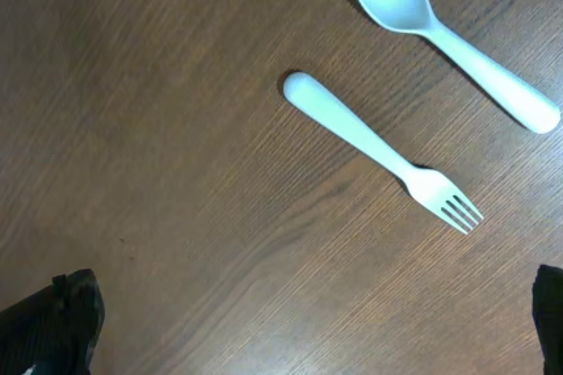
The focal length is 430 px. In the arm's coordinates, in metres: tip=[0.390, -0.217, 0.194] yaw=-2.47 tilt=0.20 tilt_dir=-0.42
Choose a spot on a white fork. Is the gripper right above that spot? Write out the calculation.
White fork: pixel (431, 186)
Going straight down, the gripper lands at: (336, 117)
Error right in the image ≈ 0.066 m
Error up in the image ≈ -0.047 m
Image right, in the arm's axes = (cos(yaw), sin(yaw)) = (cos(-2.47), sin(-2.47)) = (-0.783, -0.622)
Image up, in the arm's axes = (-sin(yaw), cos(yaw)) = (0.622, -0.783)
Move = error right × image right + error up × image up = 0.066 × (-0.783, -0.622) + (-0.047) × (0.622, -0.783) = (-0.081, -0.004) m
New position = tip + move = (0.390, -0.217) + (-0.081, -0.004) = (0.309, -0.221) m
Distance to move = √((-0.081)² + (-0.004)²) = 0.081 m
Lined up (within 0.02 m)? 0.081 ≥ 0.02, so no
